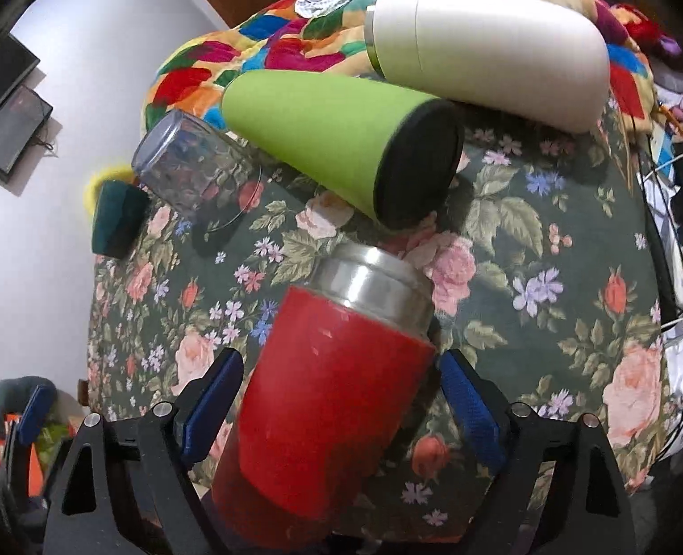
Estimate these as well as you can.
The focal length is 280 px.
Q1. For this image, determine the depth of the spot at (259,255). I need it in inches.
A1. 6.9 in

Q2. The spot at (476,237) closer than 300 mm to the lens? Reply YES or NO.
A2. YES

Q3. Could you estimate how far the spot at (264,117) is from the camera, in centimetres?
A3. 14.0 cm

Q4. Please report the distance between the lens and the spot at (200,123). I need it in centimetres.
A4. 15.1 cm

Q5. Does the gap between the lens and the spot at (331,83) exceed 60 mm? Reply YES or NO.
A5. YES

